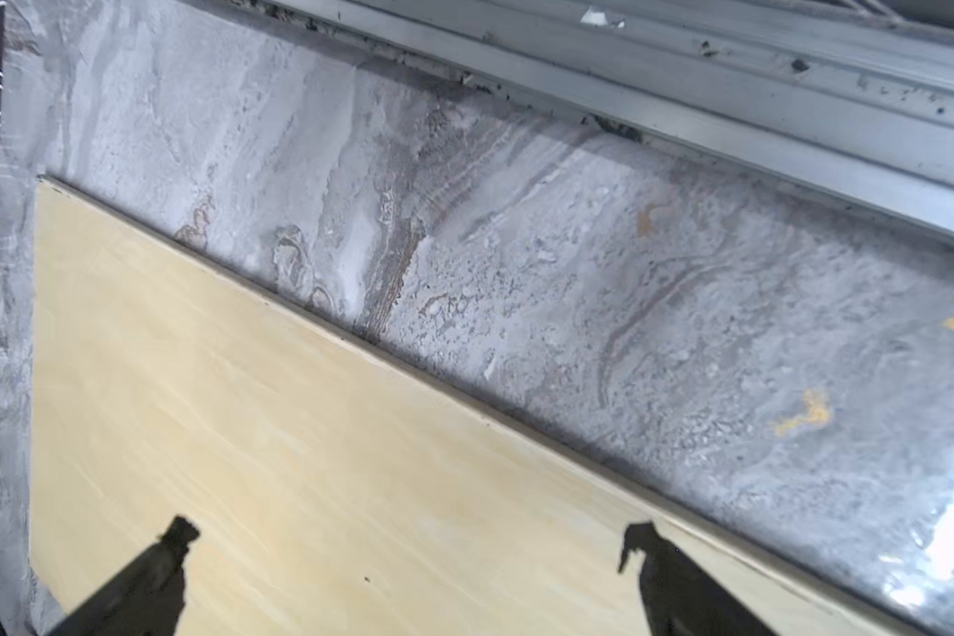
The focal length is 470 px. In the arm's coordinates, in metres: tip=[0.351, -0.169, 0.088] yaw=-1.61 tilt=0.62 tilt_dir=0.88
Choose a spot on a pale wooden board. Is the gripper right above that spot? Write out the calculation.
Pale wooden board: pixel (409, 588)
Spot straight below the gripper: (527, 441)
Offset right in the picture ≈ -0.047 m
Offset up in the picture ≈ -0.069 m
Picture right, in the arm's axes = (cos(yaw), sin(yaw)) = (cos(-1.61), sin(-1.61)) = (-0.039, -0.999)
Picture up, in the arm's axes = (-sin(yaw), cos(yaw)) = (0.999, -0.039)
Move = offset right × picture right + offset up × picture up = -0.047 × (-0.039, -0.999) + (-0.069) × (0.999, -0.039) = (-0.067, 0.050) m
Target = tip + move = (0.351, -0.169) + (-0.067, 0.050) = (0.284, -0.119) m
Length of the move = √((-0.067)² + 0.050²) = 0.084 m
Lined up (within 0.02 m)? 0.084 ≥ 0.02, so no
